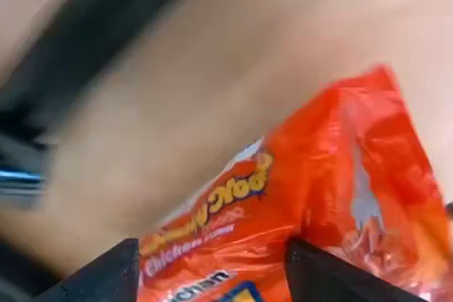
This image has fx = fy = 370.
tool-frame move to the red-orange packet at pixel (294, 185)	0.02 m right; 0.02 m up; 0.00 m back
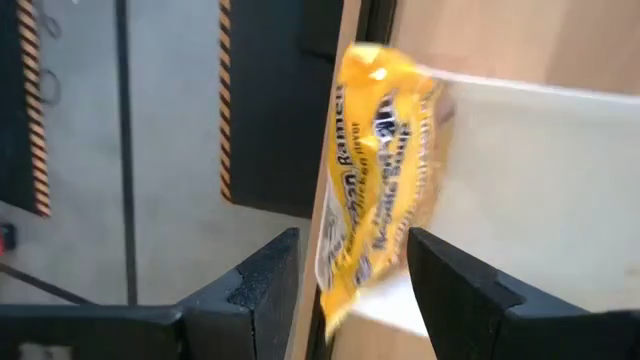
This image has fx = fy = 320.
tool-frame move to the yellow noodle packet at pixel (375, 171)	0.01 m right; 0.01 m up; 0.04 m forward
